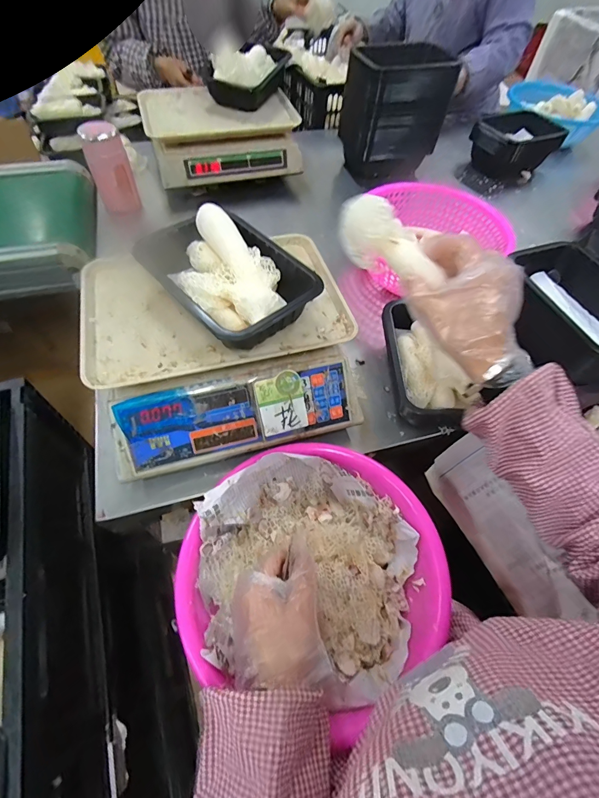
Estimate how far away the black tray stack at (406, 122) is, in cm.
87.6
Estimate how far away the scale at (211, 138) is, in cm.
83.1
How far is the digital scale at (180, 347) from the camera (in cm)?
51.1
